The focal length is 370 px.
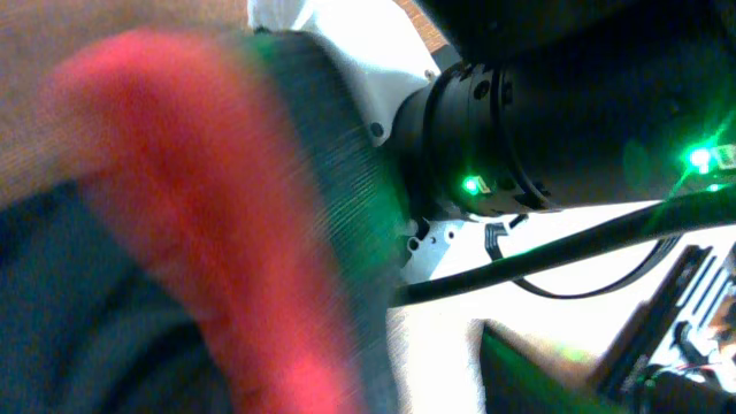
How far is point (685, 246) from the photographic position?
44.2cm

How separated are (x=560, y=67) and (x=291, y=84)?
0.284ft

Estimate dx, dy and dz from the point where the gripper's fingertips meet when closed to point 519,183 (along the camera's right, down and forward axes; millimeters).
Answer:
(44, -41, 12)

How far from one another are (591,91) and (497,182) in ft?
0.123

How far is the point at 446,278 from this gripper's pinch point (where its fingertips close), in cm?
3.8

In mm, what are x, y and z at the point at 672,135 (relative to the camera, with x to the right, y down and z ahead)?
(60, -14, 73)

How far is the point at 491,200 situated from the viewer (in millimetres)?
120

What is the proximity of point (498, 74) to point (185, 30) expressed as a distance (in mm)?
200

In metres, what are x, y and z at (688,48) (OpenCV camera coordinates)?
(0.058, -0.029, 0.067)

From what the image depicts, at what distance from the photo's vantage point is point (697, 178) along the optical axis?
3.00 inches

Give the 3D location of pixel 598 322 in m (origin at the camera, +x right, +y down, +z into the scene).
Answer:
(0.230, 0.115, 0.372)

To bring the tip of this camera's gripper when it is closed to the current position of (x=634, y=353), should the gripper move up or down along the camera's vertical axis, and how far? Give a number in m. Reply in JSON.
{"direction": "down", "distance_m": 0.115}

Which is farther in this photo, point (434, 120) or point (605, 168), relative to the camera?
point (434, 120)

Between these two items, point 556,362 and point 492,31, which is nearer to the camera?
point 492,31

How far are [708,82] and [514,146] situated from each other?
41 millimetres

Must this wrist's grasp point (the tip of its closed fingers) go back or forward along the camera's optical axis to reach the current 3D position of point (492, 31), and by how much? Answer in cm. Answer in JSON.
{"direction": "back", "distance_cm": 1.7}

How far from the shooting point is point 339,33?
0.463 ft

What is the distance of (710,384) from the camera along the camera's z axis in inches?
12.77

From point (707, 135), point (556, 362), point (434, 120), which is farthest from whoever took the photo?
point (556, 362)

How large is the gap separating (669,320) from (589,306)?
0.324 feet

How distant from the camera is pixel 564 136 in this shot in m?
0.089

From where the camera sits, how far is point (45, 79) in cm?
19.2

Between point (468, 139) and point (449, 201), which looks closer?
point (468, 139)

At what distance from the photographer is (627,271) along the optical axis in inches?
15.48

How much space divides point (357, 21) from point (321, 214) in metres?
0.076

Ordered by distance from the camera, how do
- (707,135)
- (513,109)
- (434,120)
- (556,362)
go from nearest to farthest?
(707,135) → (513,109) → (434,120) → (556,362)

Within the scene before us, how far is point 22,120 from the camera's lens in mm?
188
